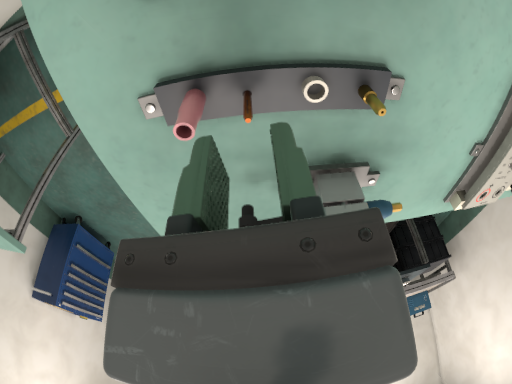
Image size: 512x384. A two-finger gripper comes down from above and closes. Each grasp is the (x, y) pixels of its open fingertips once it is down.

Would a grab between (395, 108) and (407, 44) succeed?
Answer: No

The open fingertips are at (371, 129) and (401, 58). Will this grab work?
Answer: No

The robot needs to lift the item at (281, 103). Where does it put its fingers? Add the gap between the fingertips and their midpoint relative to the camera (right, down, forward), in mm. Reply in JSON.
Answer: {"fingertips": [[290, 51], [290, 118]], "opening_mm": 64, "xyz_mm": [29, -86, 170]}

